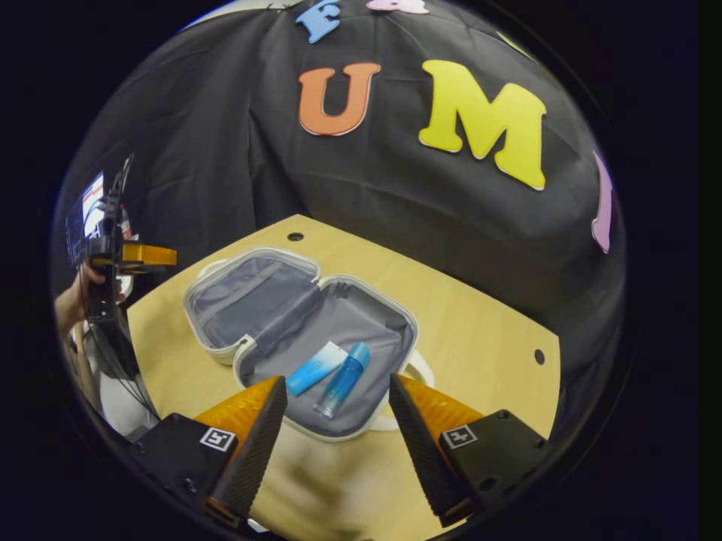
Straight-line distance, the tube near (316, 369) to the bench near (480, 353): 341 mm.
The distance between the lens and the bench near (480, 353) is 429 mm.
Measured from the camera, the spot at pixel (317, 299) is 454 mm away.
The distance from the camera to the tube near (316, 369) comes out to 351 mm.
The vector from the blue bottle near (343, 380) to the suitcase near (299, 338) has a length of 126 mm.
